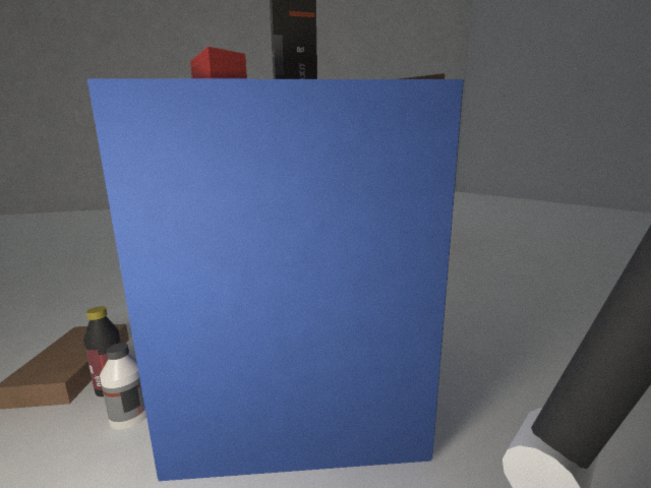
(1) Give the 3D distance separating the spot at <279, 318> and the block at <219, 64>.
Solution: 295 mm
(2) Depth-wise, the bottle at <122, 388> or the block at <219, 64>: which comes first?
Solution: The block
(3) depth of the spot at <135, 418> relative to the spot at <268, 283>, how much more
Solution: 153 mm
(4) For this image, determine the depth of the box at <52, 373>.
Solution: 607 mm
